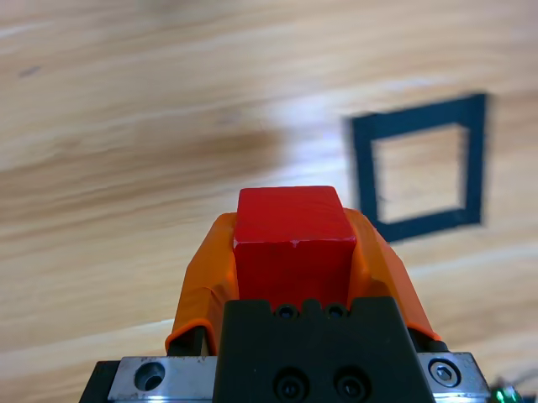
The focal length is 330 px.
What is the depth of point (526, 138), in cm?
23.6
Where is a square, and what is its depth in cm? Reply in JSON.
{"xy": [420, 167], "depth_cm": 23.7}
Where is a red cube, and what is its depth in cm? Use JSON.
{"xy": [291, 243], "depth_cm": 10.7}
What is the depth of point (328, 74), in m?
0.21
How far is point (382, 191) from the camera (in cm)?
24.1
